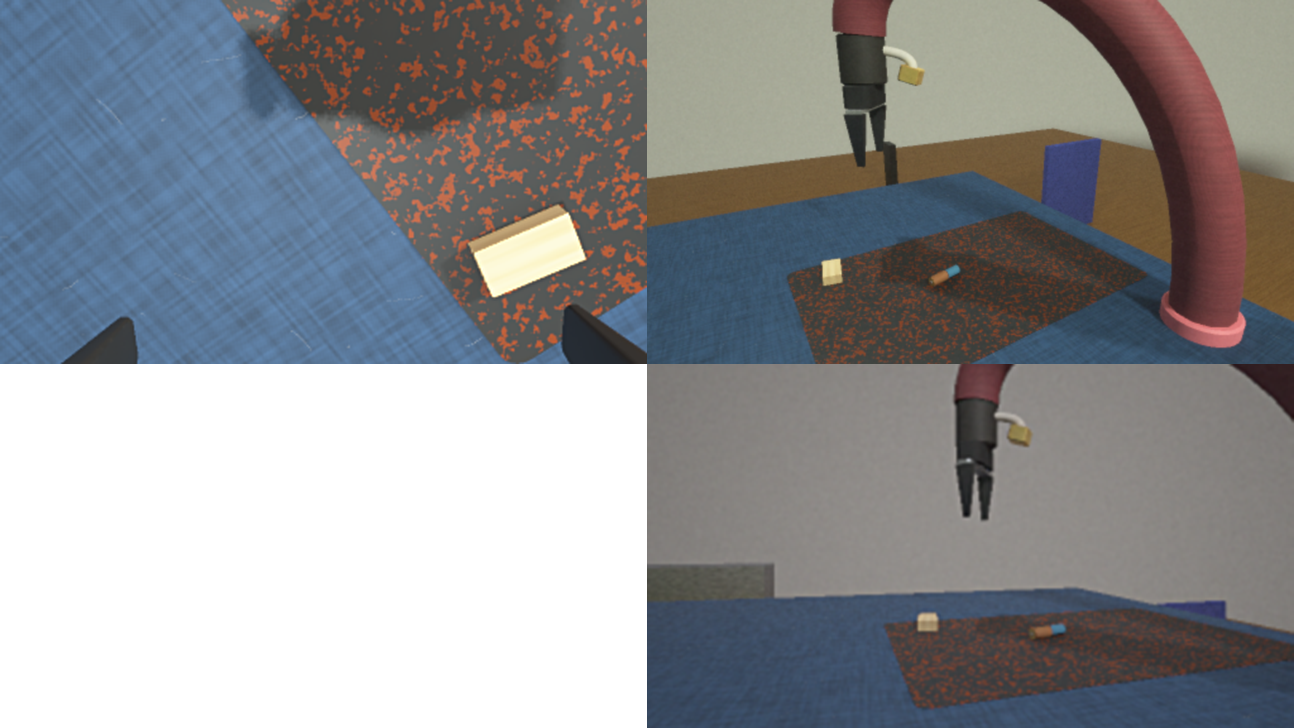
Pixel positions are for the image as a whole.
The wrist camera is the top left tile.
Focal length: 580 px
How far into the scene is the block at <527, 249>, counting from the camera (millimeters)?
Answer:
The depth is 278 mm.
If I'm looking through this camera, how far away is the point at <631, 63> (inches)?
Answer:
Its depth is about 10.5 in.
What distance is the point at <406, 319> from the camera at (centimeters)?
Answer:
About 30.5 cm.
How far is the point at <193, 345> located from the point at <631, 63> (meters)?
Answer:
roughly 0.260 m
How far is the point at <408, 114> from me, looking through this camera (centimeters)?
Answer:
Estimated at 27.6 cm.
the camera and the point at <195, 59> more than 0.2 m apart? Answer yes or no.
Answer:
yes
